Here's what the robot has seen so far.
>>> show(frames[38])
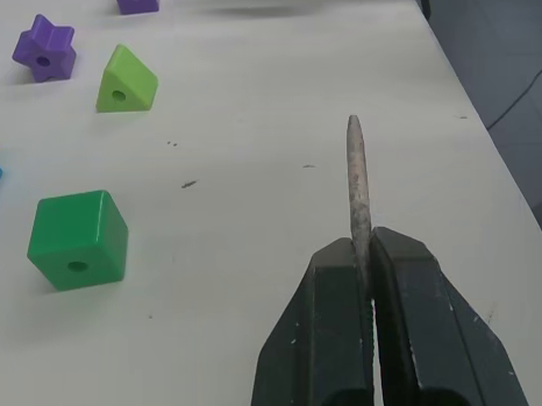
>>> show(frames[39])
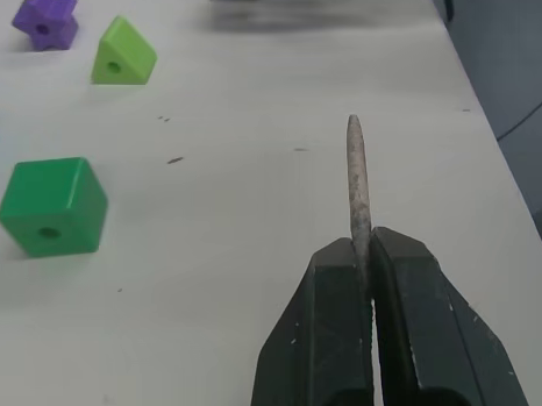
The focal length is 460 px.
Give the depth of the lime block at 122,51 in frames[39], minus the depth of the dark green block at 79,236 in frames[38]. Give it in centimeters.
7.8 centimetres
